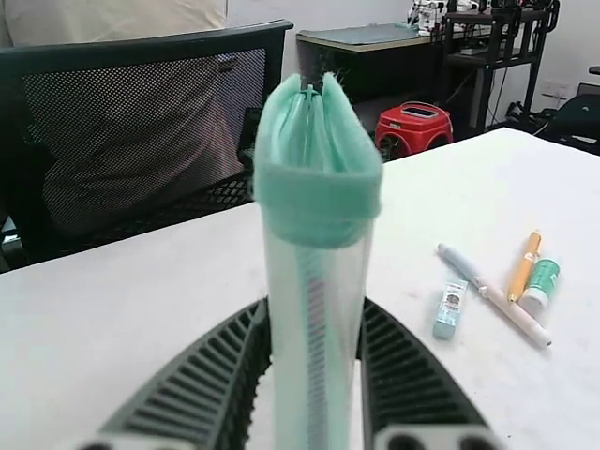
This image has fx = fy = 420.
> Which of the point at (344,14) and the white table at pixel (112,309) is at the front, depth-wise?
The white table at pixel (112,309) is in front.
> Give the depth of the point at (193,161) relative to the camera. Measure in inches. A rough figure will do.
30 inches from the camera.
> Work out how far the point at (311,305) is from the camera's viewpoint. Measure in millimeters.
It's 110 millimeters away.
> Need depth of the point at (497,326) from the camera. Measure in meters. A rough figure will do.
Approximately 0.34 meters.
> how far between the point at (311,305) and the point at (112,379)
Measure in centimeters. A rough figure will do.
Close to 29 centimeters.
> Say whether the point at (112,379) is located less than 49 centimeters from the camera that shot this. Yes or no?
Yes
